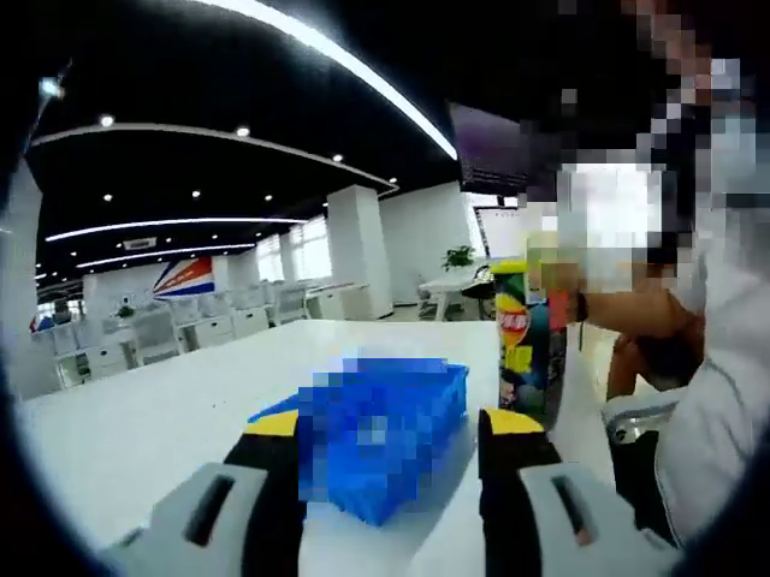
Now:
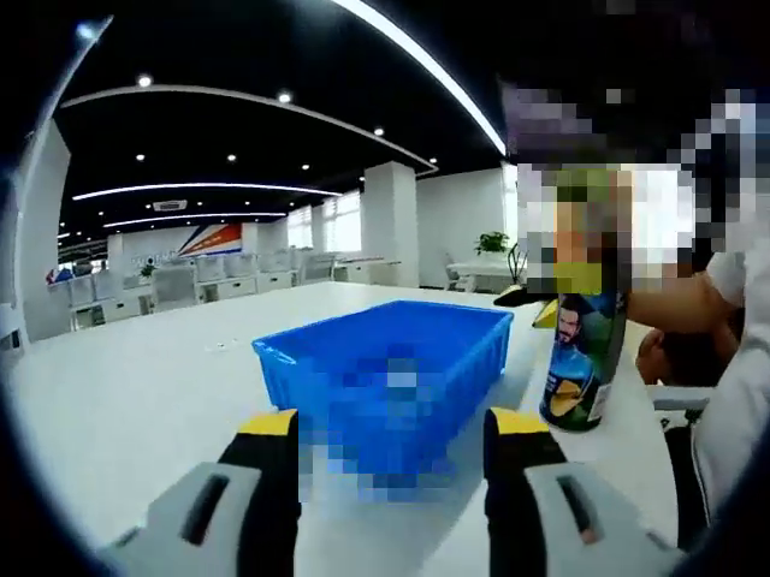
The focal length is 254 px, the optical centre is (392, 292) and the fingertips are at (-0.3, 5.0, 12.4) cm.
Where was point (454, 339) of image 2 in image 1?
[420, 390]
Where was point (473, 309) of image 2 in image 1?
[434, 368]
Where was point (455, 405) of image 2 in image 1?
[424, 451]
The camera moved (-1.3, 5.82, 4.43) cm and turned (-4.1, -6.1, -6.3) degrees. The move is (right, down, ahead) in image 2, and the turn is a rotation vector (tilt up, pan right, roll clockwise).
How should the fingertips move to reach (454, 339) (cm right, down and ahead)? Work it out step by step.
In image 1: (420, 390)
Lens distortion: too large to triangulate
Estimated depth ≈ 31.3 cm
Right of the camera ≈ 7.8 cm
Down from the camera ≈ 6.0 cm
Offset = (right, down, depth) − fingertips = (7.8, 6.0, 31.3) − (-0.3, 5.0, 12.4) = (8.1, 1.0, 18.9) cm
Would the fingertips close on that exact spot? no
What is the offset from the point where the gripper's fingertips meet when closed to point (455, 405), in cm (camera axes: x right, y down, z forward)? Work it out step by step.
In image 1: (424, 451)
Lens distortion: too large to triangulate
Estimated depth ≈ 15.9 cm
Right of the camera ≈ 4.3 cm
Down from the camera ≈ 7.8 cm
Offset = (right, down, depth) − fingertips = (4.3, 7.8, 15.9) − (-0.3, 5.0, 12.4) = (4.6, 2.8, 3.5) cm
Would the fingertips close on that exact spot? no
